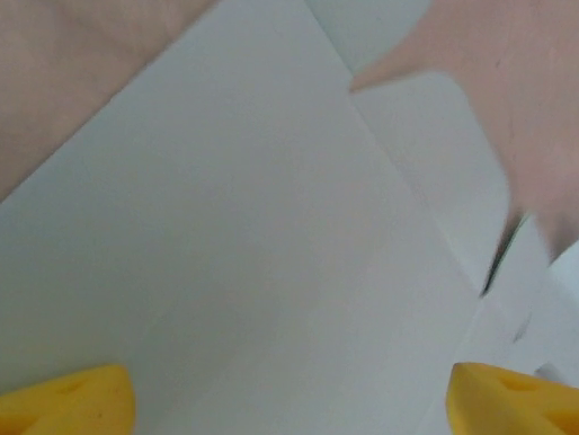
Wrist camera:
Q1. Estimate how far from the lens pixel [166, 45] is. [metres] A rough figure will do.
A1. 0.10 metres

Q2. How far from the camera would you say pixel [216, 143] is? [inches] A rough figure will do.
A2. 4 inches

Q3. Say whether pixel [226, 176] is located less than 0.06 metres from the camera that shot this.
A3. no

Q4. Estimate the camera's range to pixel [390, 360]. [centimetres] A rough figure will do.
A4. 15 centimetres

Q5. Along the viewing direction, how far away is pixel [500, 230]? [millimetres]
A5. 188 millimetres

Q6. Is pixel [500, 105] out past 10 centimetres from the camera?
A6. yes

